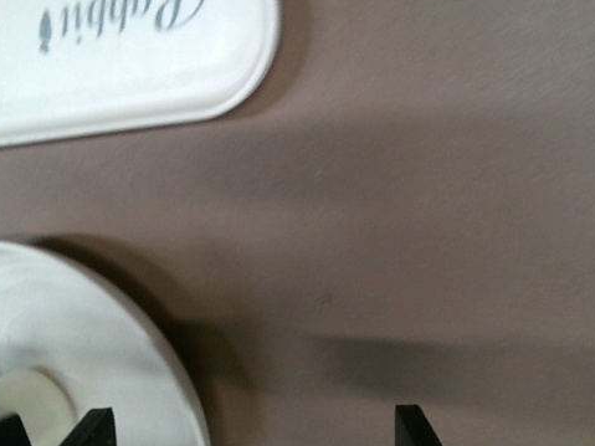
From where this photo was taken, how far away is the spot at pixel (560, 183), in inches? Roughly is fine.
6 inches
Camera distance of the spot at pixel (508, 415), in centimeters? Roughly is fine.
18 centimeters
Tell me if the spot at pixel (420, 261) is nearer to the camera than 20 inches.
yes
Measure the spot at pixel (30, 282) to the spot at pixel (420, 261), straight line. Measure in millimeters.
195 millimeters
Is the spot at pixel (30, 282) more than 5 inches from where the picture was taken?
yes
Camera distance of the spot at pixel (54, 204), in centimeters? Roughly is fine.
23 centimeters
